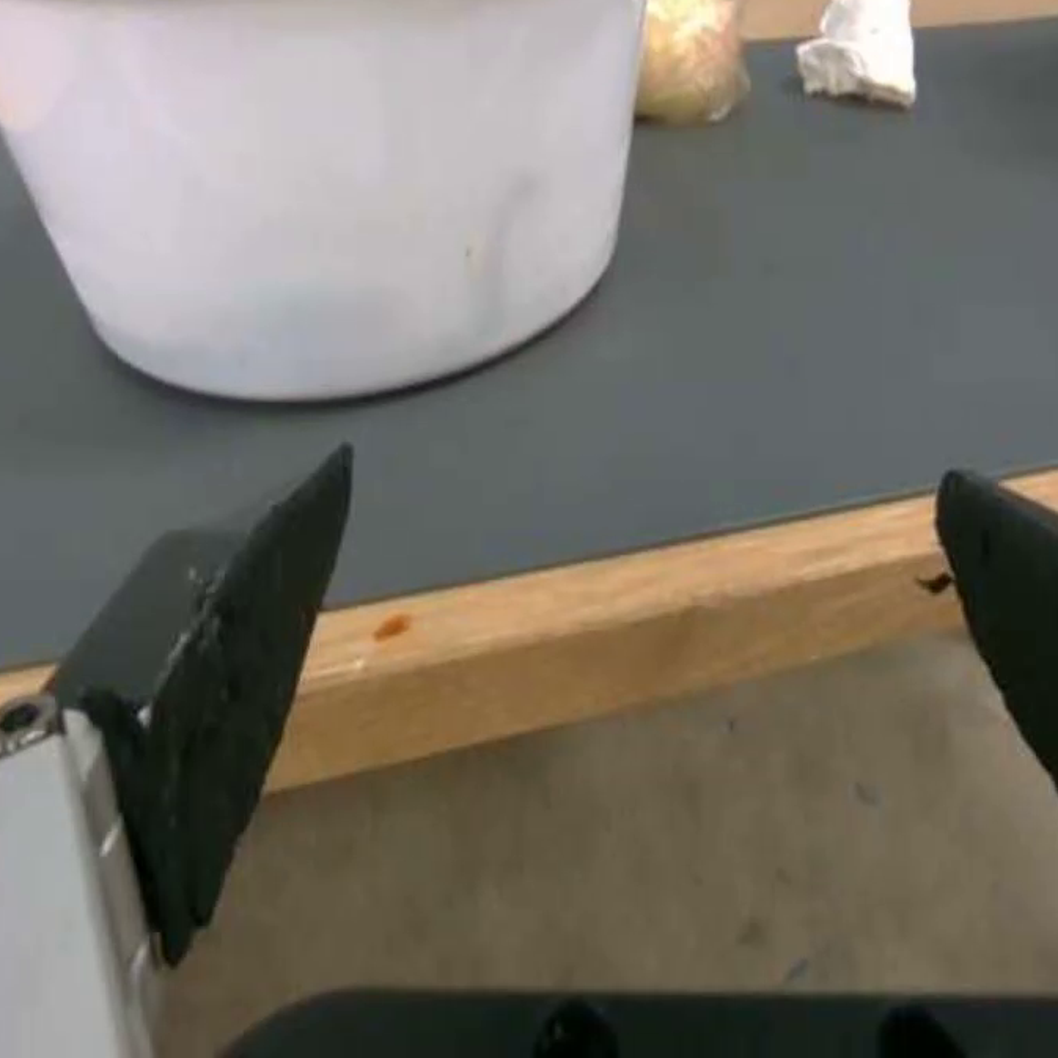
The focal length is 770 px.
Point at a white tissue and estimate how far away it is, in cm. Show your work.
Pixel: (859, 54)
Opposite edges: (816, 36), (912, 36)
Apparent span = 912 - 816 = 96 px
Real span ~ 5.3 cm
Depth = focal length * real span / apparent span = 770 * 5.3 / 96 = 42.5 cm
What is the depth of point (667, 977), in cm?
87.7
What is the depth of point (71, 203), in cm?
19.7
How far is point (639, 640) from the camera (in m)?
0.172
